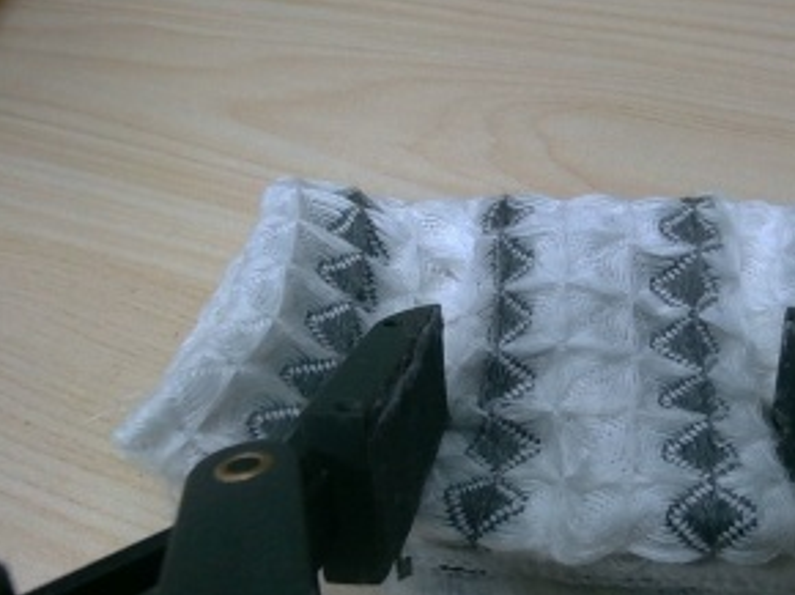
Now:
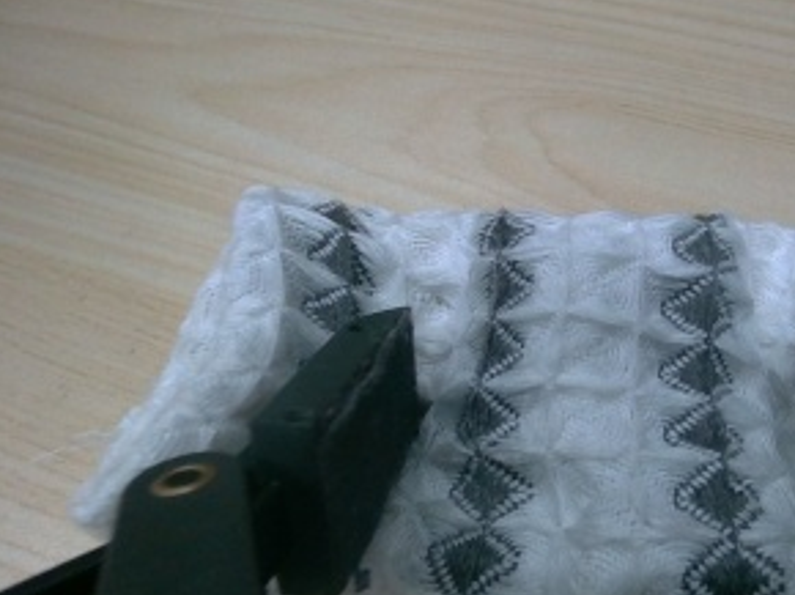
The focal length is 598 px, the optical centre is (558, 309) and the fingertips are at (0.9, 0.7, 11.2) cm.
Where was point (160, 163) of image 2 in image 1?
[202, 171]
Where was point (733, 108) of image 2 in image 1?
[724, 105]
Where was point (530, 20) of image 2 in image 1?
[536, 34]
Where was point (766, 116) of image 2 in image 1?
[756, 112]
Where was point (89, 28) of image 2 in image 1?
[141, 57]
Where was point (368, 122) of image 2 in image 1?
[387, 129]
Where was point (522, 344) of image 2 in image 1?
[531, 312]
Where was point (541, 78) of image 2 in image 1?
[545, 85]
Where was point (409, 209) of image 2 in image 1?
[422, 199]
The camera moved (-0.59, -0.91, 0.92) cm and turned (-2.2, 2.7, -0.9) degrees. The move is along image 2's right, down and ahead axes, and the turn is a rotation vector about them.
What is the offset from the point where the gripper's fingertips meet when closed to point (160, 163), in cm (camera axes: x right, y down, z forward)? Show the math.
Same point in image 1: (202, 171)
Lens distortion: small
Without the rotation = (202, 171) rotated by (2.2, -2.7, 0.9) degrees = (161, 136)
Disparity in y = 136 - 163 = -27 px
Pixels from centre = 136 - 309 = -173 px
Depth = (focal length * move down - pixels from centre * move ahead) / disparity = (598 * (-0.91) - (-173) * 0.92) / (-27) = (-544.18 - (-159.16)) / (-27) = -385.02 / (-27) = 14.3 cm
Right of the camera = (x - centre x) * depth / focal length = (160 - 558) * 14.3 / 598 = -9.5 cm
Down from the camera = (y - centre y) * depth / focal length = (163 - 309) * 14.3 / 598 = -3.5 cm
From the fingertips = (right, down, depth) - fingertips = (-9.5, -3.5, 14.3) - (0.9, 0.7, 11.2) = (-10.4, -4.2, 3.1) cm
Is that point where the fingertips would close? no
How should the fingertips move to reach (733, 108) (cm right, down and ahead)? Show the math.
Same point in image 1: (724, 105)
Lens distortion: small
Without the rotation = (724, 105) rotated by (2.2, -2.7, 0.9) degrees = (699, 84)
Disparity in x = 699 - 733 = -34 px
Pixels from centre = 699 - 558 = 141 px
Depth = (focal length * move right - pixels from centre * move ahead) / disparity = (598 * (-0.59) - 141 * 0.92) / (-34) = (-352.82 - 129.72) / (-34) = -482.54 / (-34) = 14.2 cm
Right of the camera = (x - centre x) * depth / focal length = (733 - 558) * 14.2 / 598 = 4.2 cm
Down from the camera = (y - centre y) * depth / focal length = (108 - 309) * 14.2 / 598 = -4.8 cm
From the fingertips = (right, down, depth) - fingertips = (4.2, -4.8, 14.2) - (0.9, 0.7, 11.2) = (3.3, -5.5, 3.0) cm
Is that point where the fingertips would close? no
